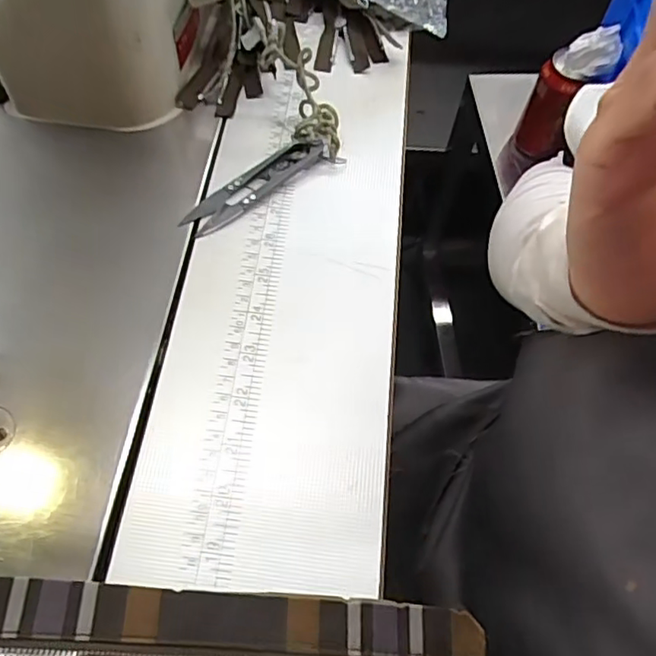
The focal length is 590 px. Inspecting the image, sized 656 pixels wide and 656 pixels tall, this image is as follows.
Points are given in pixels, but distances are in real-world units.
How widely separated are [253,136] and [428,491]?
0.29m

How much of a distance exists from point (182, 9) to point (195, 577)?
33.5 centimetres

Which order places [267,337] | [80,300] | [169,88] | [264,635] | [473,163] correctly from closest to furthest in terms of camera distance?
[264,635], [267,337], [169,88], [80,300], [473,163]

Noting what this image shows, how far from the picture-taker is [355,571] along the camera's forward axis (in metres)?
0.26

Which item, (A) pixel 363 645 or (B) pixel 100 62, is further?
(B) pixel 100 62

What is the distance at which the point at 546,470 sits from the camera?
0.25 meters

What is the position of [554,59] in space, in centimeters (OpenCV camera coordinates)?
(25.6, -30.4, 69.1)

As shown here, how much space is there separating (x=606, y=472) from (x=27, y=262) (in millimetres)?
389

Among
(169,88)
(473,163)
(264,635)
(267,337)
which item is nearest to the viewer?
(264,635)

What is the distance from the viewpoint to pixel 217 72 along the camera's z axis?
416mm

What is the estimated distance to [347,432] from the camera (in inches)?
11.62

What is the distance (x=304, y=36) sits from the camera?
44.6 centimetres

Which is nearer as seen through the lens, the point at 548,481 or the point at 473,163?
the point at 548,481

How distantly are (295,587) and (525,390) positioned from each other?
136 mm

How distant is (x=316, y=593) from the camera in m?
0.26

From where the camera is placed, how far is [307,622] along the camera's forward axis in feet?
0.81

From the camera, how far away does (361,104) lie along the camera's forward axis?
41.7cm

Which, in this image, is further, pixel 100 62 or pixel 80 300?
pixel 80 300

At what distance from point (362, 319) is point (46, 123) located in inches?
9.72

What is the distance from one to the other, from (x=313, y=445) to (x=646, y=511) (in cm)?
14.6

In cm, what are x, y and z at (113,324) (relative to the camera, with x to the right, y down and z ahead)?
(-16.3, -0.3, 44.1)

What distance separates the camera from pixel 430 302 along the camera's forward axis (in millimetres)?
1266

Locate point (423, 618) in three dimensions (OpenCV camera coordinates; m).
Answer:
(0.040, 0.124, 0.251)
